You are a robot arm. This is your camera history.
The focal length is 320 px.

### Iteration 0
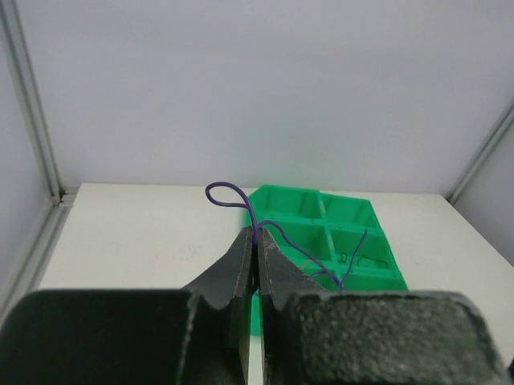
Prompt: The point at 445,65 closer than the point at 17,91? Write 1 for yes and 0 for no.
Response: 0


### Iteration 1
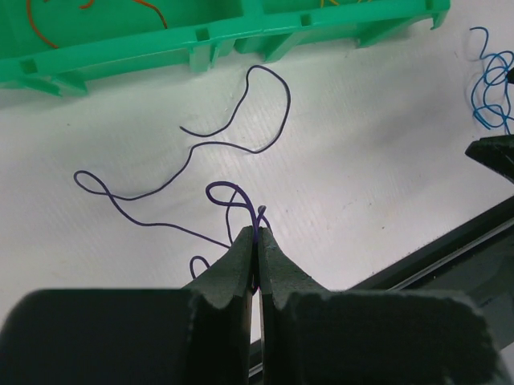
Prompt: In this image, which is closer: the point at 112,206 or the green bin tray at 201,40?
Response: green bin tray at 201,40

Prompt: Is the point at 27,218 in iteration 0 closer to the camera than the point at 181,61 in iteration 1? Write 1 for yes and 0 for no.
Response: 0


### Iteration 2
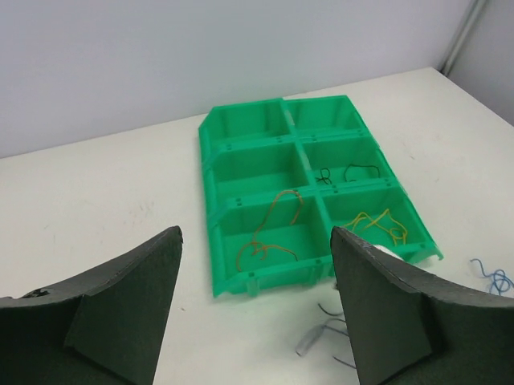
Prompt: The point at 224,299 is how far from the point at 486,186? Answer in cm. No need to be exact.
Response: 54

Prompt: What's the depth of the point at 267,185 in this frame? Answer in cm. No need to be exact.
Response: 59

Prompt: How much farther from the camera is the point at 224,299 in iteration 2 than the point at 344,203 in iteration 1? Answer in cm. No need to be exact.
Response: 16

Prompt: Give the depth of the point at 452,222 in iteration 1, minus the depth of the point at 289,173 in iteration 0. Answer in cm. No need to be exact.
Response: -55

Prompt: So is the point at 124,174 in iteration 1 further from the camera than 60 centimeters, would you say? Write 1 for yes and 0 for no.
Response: 0

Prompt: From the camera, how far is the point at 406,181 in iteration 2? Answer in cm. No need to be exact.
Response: 61

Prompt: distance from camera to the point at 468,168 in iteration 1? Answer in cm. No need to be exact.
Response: 33

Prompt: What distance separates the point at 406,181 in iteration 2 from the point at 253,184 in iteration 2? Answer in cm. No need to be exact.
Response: 30

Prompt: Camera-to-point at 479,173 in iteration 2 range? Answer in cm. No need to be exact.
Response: 63

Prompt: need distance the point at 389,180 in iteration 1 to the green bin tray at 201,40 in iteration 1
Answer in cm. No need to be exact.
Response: 22

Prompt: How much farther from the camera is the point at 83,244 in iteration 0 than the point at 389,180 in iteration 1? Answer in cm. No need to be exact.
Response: 33

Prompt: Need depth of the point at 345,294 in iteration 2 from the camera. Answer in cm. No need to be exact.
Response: 13

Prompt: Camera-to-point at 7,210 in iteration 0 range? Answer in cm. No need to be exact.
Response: 58

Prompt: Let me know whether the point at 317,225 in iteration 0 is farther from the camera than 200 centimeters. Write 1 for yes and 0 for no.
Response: 0

